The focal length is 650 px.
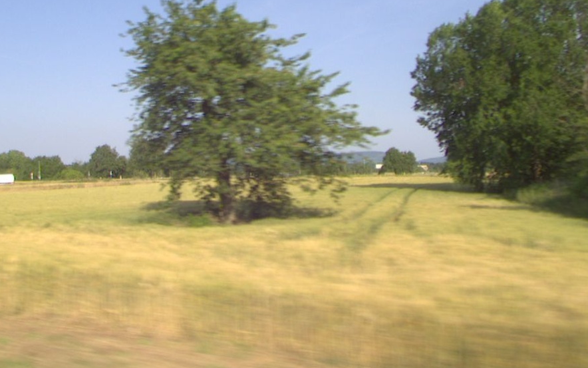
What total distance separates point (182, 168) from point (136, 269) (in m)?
15.1

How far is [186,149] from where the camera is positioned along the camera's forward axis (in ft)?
74.2

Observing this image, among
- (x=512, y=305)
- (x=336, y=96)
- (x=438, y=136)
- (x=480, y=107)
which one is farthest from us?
(x=438, y=136)

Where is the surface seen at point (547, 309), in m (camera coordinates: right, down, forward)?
(2.38, 1.15, 6.67)

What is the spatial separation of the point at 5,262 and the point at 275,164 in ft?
53.2

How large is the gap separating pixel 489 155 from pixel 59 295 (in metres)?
45.7

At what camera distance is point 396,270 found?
9.64 m

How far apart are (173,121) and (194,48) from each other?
5.88 meters

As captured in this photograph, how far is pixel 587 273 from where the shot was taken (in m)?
10.1

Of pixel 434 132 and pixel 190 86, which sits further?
pixel 434 132

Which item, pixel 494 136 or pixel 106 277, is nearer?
pixel 106 277

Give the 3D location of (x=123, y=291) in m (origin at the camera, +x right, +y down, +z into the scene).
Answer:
(-2.04, 1.24, 7.62)

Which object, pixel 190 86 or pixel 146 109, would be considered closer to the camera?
pixel 190 86

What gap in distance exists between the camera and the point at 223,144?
862 inches

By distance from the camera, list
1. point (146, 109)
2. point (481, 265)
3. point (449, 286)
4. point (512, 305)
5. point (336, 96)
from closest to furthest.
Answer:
point (512, 305) → point (449, 286) → point (481, 265) → point (146, 109) → point (336, 96)

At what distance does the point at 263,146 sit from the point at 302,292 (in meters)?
15.2

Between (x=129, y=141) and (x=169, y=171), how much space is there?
3085 mm

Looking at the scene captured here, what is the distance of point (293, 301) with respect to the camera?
22.1 ft

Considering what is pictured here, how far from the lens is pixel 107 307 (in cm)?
779

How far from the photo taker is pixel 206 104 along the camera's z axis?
80.1ft

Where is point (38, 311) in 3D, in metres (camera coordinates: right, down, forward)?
(-3.27, 1.57, 7.98)

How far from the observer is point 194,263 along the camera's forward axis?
30.9 ft

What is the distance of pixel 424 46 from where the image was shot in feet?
173
